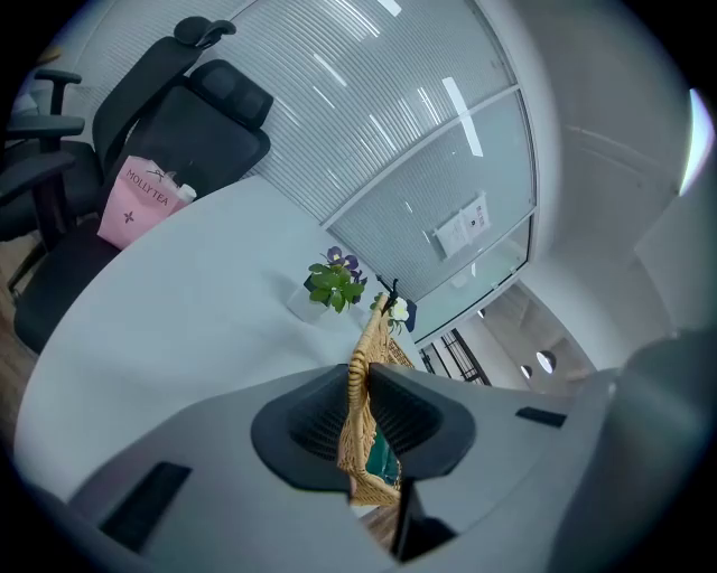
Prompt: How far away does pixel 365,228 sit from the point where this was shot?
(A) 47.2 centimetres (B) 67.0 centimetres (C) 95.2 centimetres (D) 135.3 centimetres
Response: C

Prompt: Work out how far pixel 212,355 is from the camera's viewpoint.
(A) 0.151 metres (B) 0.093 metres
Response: A

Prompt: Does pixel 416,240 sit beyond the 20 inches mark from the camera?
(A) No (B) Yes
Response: B

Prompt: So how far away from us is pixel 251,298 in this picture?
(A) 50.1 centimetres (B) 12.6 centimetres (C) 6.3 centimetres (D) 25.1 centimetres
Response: D

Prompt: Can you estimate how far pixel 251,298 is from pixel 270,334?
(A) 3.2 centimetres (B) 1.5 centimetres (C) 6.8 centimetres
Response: C

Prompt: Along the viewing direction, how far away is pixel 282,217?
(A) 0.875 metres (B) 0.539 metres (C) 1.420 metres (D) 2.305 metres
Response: B

